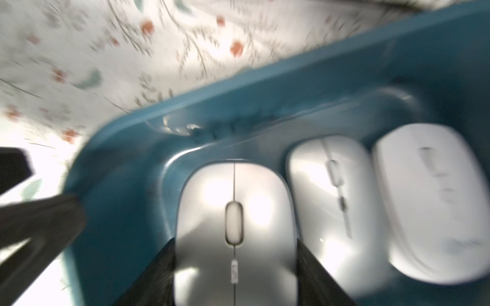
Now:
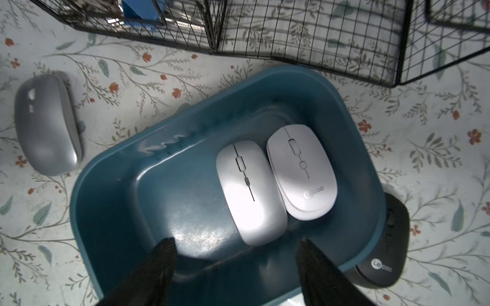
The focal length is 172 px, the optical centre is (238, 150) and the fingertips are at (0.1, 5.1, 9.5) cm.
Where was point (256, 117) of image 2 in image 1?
[359, 102]
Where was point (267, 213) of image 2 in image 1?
[368, 261]
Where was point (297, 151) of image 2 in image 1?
[440, 169]
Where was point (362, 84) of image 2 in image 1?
out of view
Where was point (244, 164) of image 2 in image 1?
[341, 174]
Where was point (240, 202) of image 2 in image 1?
[324, 234]
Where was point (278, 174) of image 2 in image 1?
[395, 202]
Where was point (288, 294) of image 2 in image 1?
out of view
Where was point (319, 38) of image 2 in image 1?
out of view
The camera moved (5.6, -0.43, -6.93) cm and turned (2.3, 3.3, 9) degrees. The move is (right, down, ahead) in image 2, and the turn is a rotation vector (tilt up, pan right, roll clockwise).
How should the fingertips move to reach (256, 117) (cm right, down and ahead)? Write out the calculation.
Same point in image 1: (359, 102)
Lens distortion: small
With the camera's turn undone = (359, 102) rotated by (-2.3, -3.3, -9) degrees = (336, 94)
Parallax in x = 336 - 256 = 80 px
Pixels from centre = 336 - 238 = 98 px
Depth = (focal length * move right - pixels from centre * move ahead) / parallax = (172 * 5.6 - 98 * (-6.93)) / 80 = (963.2 - (-679.14)) / 80 = 1642.34 / 80 = 20.5 cm
Right of the camera ~ 2.0 cm
Down from the camera ~ -3.7 cm
Offset = (right, down, depth) - fingertips = (2.0, -3.7, 20.5) - (0.1, 5.1, 9.5) = (1.9, -8.8, 11.0) cm
Would the fingertips close on that exact spot? no
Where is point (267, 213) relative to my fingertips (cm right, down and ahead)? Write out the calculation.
Same point in image 1: (368, 261)
Lens distortion: small
With the camera's turn undone = (368, 261) rotated by (-2.3, -3.3, -9) degrees = (372, 245)
Parallax in x = 372 - 267 = 105 px
Pixels from centre = 372 - 238 = 134 px
Depth = (focal length * move right - pixels from centre * move ahead) / parallax = (172 * 5.6 - 134 * (-6.93)) / 105 = (963.2 - (-928.62)) / 105 = 1891.82 / 105 = 18.0 cm
Right of the camera ~ 3.0 cm
Down from the camera ~ 6.1 cm
Offset = (right, down, depth) - fingertips = (3.0, 6.1, 18.0) - (0.1, 5.1, 9.5) = (2.9, 1.0, 8.5) cm
Would the fingertips close on that exact spot? no
